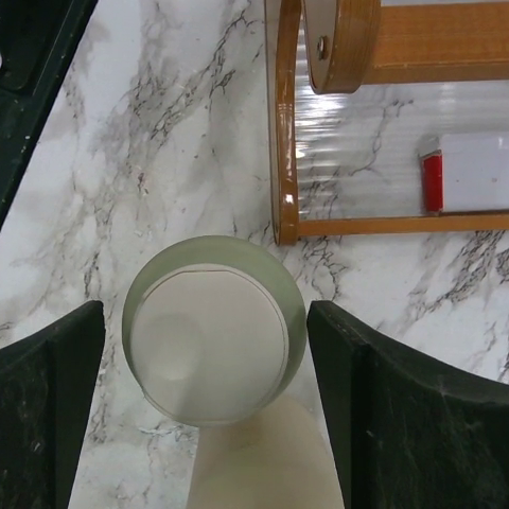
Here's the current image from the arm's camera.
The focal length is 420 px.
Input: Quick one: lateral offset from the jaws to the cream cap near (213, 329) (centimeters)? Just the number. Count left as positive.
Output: -0.3
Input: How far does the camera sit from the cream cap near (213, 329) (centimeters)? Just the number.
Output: 11.9
